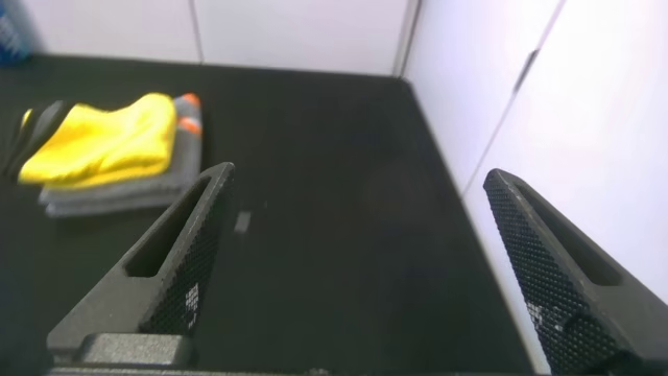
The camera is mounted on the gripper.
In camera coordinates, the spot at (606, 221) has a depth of 0.269 meters.
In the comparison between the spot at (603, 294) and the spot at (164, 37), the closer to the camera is the spot at (603, 294).
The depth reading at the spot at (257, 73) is 0.702 meters.
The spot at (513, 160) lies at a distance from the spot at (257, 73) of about 0.524 meters.
